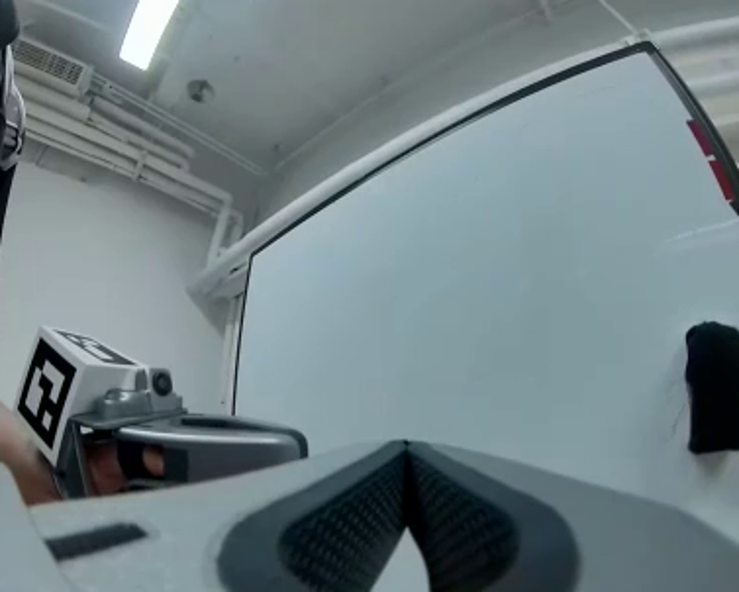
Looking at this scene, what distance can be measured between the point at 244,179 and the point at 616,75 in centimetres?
290.3

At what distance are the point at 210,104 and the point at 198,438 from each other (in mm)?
2742

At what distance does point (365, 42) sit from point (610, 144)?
198.8cm

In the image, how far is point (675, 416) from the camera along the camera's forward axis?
19.1 centimetres

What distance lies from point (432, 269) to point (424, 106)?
1.598 metres

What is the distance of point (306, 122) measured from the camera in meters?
2.199

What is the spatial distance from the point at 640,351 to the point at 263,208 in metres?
2.920

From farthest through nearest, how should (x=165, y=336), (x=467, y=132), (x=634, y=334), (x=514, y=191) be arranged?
(x=165, y=336)
(x=467, y=132)
(x=514, y=191)
(x=634, y=334)

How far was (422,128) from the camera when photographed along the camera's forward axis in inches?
36.42

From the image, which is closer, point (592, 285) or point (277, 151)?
point (592, 285)

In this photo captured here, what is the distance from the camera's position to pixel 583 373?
0.276 metres

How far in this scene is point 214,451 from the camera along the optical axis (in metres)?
0.145

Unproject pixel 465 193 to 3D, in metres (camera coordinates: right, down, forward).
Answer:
(0.155, -0.172, 0.457)

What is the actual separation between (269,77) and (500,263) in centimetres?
231.8

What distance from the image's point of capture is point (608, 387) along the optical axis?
251mm

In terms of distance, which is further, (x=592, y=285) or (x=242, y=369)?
(x=242, y=369)

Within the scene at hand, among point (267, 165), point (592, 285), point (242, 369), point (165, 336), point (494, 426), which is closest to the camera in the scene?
point (592, 285)

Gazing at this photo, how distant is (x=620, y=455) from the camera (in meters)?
0.222

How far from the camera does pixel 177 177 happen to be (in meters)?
2.106

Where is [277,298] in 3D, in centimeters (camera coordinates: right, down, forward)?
(-26.6, 0.8, 85.5)

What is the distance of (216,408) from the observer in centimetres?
234.4

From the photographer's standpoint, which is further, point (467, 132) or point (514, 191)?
point (467, 132)

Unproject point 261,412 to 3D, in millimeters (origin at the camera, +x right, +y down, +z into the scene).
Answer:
(-302, 316, 780)
